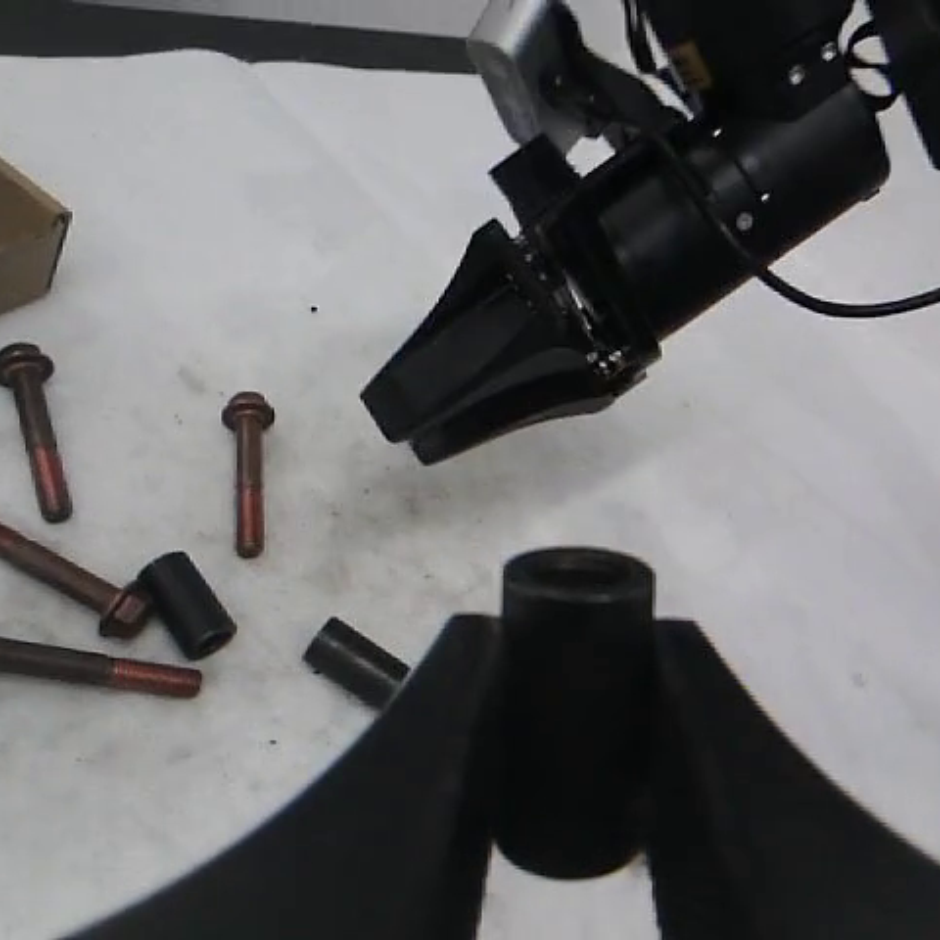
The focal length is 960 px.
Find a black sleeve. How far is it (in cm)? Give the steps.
Position in the image: (576, 745)
Edges: (572, 880), (583, 549)
Span in the image = √((583 - 572)² + (880 - 549)²) = 331 px
Real span ≈ 3.6 cm
Distance = focal length · real span / span in the image = 960 · 3.6 / 331 = 10.4 cm
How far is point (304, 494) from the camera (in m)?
0.39
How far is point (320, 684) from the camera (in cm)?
33.2
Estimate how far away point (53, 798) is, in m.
0.27
